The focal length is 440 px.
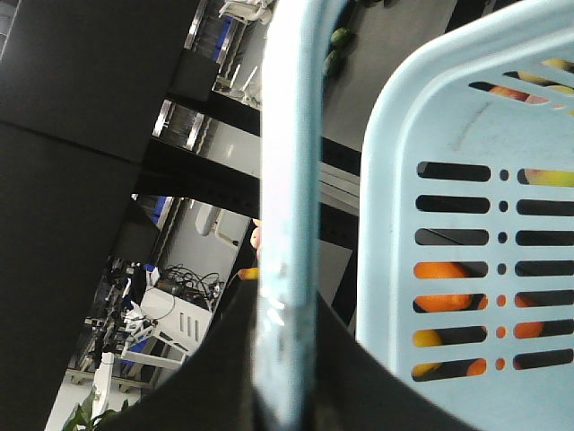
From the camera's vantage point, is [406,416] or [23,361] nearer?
[406,416]

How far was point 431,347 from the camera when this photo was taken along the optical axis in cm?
22.3

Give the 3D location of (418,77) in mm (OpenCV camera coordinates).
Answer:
(63, -53, 201)

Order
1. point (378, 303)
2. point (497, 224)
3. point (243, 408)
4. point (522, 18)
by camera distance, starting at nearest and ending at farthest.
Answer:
point (243, 408) < point (522, 18) < point (378, 303) < point (497, 224)

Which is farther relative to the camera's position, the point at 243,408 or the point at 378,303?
the point at 378,303

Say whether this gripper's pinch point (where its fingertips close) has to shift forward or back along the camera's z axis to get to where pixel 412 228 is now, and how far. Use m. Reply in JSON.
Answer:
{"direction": "forward", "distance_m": 0.100}

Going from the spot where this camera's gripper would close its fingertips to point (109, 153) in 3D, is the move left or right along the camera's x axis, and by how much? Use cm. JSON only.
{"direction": "left", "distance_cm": 12.3}

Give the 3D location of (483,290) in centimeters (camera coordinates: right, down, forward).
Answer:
(10.8, 4.9, 23.6)

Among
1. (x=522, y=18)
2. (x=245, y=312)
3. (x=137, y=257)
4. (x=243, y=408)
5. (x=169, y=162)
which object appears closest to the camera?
(x=243, y=408)

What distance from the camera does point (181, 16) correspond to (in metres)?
0.325

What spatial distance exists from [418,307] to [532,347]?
7.0 centimetres

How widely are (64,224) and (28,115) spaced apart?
78 mm

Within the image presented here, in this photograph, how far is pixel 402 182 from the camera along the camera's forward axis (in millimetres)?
218

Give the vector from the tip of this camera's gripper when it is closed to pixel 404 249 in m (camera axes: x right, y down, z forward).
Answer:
(0.062, -0.004, 0.098)

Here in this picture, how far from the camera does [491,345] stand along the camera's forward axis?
234mm

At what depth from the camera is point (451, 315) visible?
0.228m

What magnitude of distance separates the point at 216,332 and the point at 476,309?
0.198 meters

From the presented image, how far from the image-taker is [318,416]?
0.083 meters

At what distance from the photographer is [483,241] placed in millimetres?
256

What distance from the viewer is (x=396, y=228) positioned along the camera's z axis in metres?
0.218

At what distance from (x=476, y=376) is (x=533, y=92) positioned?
0.146 metres

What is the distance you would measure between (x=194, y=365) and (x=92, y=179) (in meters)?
0.277

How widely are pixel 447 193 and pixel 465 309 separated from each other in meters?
0.065

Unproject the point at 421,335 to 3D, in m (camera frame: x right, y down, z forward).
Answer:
(0.072, 0.070, 0.225)

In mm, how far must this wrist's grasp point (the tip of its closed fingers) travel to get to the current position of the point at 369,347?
112

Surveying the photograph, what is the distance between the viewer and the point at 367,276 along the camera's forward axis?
0.713ft

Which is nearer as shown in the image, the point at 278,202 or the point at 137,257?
the point at 278,202
